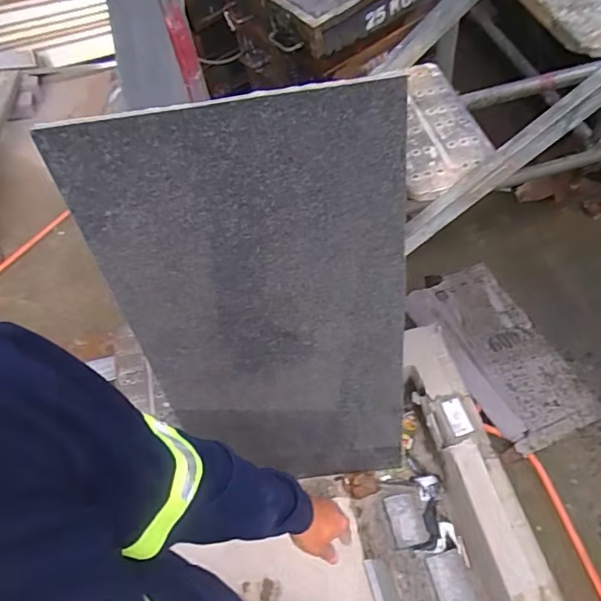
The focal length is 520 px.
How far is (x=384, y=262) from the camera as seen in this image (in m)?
1.038

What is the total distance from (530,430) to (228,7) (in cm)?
159.6

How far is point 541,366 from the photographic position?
1.746 metres

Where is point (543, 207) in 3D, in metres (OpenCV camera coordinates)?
(0.991, -0.378, 2.105)

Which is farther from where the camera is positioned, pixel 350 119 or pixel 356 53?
pixel 356 53

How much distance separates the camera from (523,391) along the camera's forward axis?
1698 mm

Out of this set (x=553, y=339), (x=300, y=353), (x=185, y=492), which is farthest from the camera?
(x=553, y=339)

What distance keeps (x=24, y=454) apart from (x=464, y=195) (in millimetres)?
895

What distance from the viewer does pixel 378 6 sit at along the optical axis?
138.6cm

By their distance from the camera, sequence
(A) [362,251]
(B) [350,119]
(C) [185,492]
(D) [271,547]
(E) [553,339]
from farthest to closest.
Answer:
(E) [553,339]
(D) [271,547]
(A) [362,251]
(B) [350,119]
(C) [185,492]

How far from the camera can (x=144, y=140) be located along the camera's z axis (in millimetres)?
845

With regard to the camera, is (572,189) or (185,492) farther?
(572,189)

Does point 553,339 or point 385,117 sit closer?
point 385,117

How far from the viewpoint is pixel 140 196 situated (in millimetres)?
917

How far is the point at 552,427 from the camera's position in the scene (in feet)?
5.303

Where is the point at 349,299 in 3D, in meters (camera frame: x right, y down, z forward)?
(0.106, -0.002, 1.108)

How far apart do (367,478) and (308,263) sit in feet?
2.869

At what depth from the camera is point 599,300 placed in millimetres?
1784

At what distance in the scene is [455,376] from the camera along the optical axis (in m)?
1.535

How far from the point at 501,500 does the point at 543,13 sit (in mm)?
1132

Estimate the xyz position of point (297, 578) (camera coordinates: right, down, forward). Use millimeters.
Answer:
(-8, 714, 1324)

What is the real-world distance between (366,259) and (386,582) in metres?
0.913

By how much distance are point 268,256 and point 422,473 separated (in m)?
0.975
